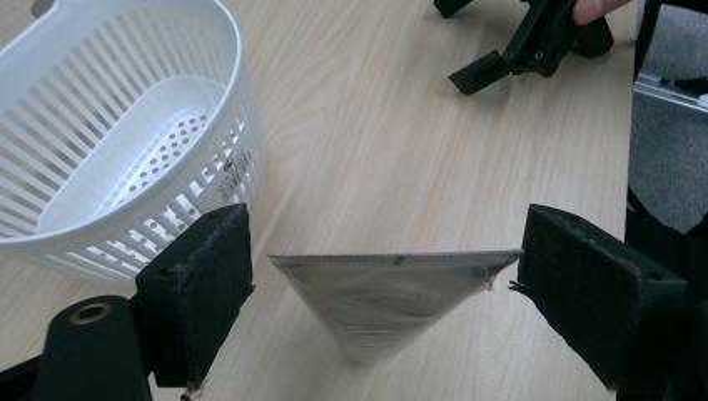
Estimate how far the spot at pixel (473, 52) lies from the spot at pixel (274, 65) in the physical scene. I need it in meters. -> Around 0.176 meters.
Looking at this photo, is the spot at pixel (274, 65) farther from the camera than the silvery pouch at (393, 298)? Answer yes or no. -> Yes.
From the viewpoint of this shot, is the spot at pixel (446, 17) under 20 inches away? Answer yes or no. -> Yes.
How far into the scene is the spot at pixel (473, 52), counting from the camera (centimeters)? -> It's roughly 32.2 centimeters from the lens.
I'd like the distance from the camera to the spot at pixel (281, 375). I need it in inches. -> Somewhere near 8.0 inches.
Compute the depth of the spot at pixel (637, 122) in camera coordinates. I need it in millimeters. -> That's 1085 millimeters.
